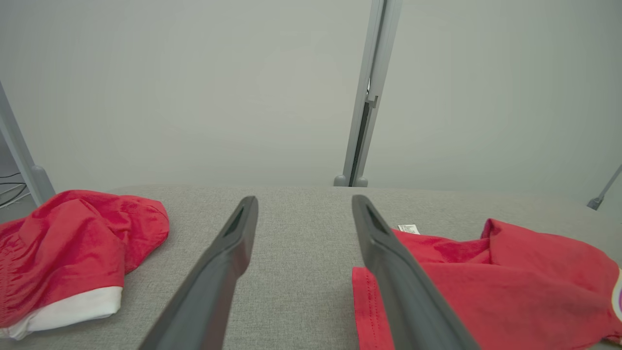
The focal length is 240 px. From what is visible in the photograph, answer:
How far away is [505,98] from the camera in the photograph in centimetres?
72.3

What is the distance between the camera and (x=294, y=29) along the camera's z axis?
0.609m

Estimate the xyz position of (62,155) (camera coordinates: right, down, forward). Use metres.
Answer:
(-0.782, -0.095, 0.711)

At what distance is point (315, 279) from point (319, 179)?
0.578 m

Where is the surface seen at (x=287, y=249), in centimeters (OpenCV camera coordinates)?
(-2.9, 8.2, 30.4)

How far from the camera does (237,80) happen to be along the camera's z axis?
65.8 cm

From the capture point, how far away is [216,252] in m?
0.077

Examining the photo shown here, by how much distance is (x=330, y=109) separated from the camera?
0.720m

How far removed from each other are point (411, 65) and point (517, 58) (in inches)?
12.69

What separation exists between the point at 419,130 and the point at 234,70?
58.8cm

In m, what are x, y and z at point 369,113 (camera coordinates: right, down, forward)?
(0.182, -0.223, 0.736)

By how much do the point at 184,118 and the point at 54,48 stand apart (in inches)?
14.14

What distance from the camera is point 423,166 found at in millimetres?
831

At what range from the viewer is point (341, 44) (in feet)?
2.086

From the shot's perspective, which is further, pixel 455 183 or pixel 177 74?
pixel 455 183

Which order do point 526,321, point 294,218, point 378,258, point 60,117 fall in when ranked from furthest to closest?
point 60,117
point 294,218
point 526,321
point 378,258

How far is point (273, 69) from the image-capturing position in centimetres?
65.2

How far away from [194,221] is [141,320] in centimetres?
15.0

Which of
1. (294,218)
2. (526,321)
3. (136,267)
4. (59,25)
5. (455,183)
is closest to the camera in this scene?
(526,321)

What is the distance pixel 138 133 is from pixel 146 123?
0.045m

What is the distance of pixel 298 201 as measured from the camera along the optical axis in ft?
1.388

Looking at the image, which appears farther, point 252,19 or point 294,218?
point 252,19
